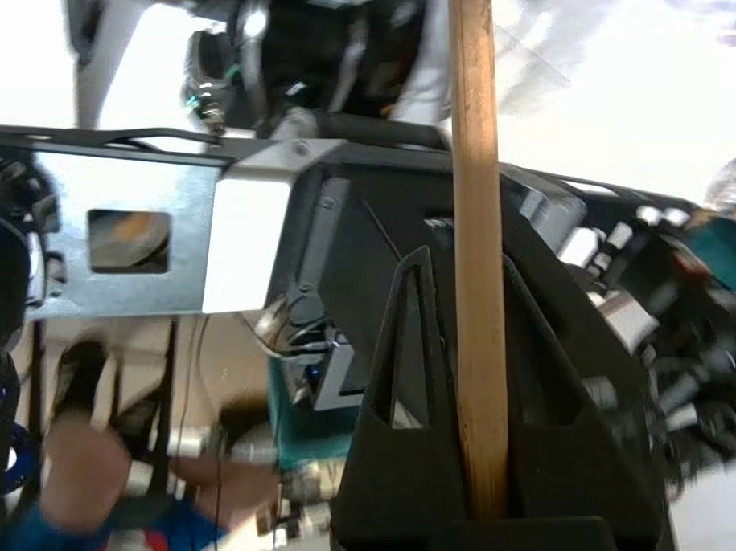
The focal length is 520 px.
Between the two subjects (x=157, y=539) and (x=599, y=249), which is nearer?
(x=599, y=249)

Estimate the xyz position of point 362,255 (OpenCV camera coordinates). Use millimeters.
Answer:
(-4, -16, 401)

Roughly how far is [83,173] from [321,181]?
159 millimetres

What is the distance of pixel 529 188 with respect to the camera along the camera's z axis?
1.597 feet

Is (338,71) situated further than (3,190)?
Yes

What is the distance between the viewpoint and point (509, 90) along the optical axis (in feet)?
3.79

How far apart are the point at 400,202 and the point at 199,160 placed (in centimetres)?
14.9

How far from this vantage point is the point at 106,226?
375mm

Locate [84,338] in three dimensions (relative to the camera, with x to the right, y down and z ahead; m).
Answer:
(-0.802, 0.180, 1.529)

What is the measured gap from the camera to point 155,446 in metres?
1.46

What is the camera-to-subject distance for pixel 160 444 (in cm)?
146.9

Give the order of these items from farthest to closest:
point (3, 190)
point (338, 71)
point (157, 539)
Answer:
point (157, 539)
point (338, 71)
point (3, 190)

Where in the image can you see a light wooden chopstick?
(477,146)

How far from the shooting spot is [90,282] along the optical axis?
39.8 centimetres

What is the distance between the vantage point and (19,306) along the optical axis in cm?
31.6

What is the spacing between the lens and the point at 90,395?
146.1 centimetres

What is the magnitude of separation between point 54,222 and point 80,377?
50.72 inches

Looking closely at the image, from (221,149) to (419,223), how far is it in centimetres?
15.2
